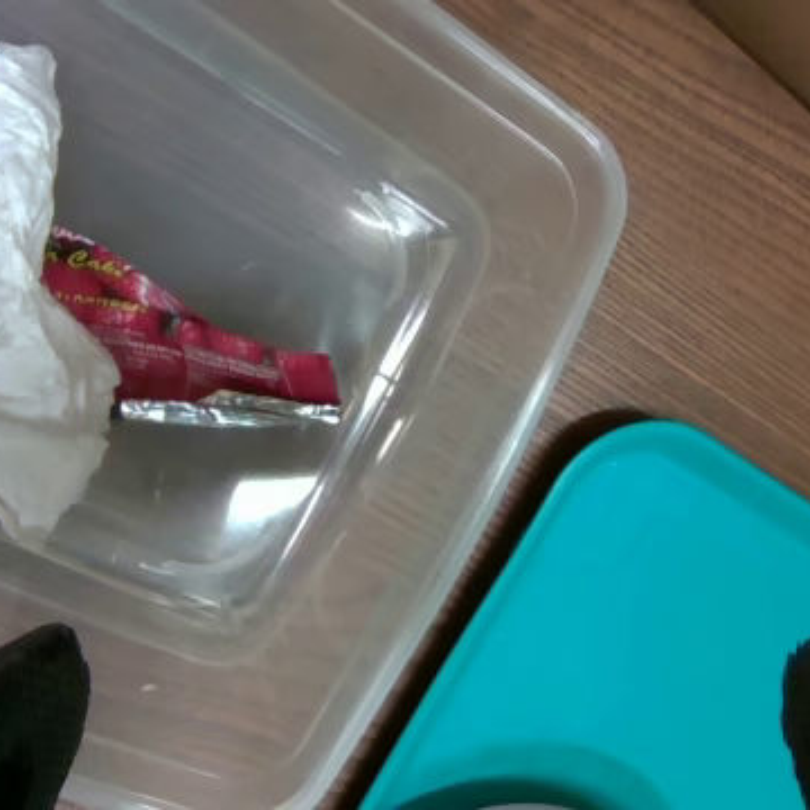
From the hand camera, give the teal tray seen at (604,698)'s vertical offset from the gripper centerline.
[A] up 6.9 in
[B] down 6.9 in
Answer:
[B] down 6.9 in
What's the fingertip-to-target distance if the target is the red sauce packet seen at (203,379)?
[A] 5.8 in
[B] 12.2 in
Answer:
[A] 5.8 in
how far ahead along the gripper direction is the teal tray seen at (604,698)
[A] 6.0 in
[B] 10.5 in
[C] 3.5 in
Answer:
[A] 6.0 in
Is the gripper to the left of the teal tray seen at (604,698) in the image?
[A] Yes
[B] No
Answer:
[A] Yes
